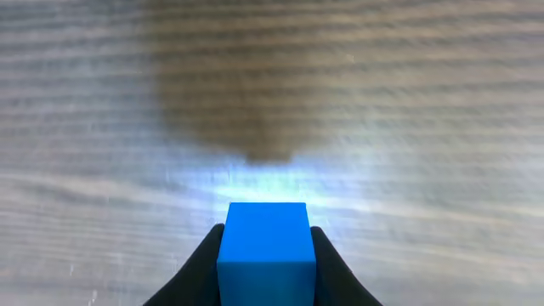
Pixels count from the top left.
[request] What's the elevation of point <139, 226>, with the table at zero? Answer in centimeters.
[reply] 0.0 cm
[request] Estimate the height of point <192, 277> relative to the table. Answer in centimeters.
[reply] 7.7 cm
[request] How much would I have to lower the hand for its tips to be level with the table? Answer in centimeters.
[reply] 4.7 cm
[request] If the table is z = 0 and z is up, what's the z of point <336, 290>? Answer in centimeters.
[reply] 8.2 cm
